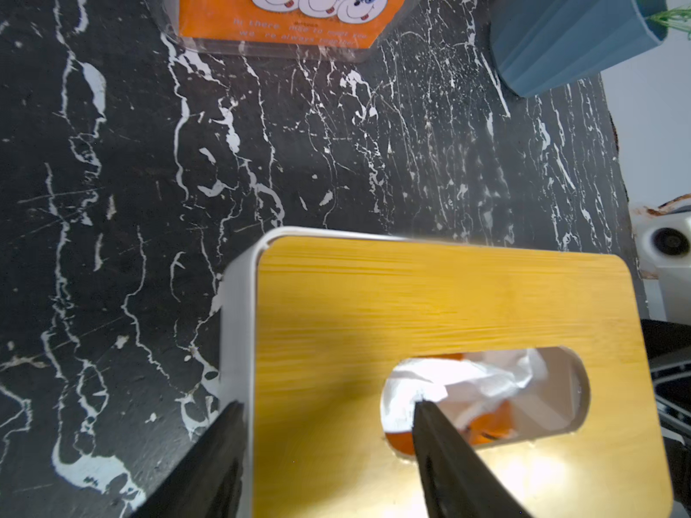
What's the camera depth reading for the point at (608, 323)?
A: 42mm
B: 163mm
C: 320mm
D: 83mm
B
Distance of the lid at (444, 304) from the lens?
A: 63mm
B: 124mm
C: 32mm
B
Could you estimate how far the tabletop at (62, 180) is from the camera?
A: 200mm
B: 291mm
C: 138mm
C
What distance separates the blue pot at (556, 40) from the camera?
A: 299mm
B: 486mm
A
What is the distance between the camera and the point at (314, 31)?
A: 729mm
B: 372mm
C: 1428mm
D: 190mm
D
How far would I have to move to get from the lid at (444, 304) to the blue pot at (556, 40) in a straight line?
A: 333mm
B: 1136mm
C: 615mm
A
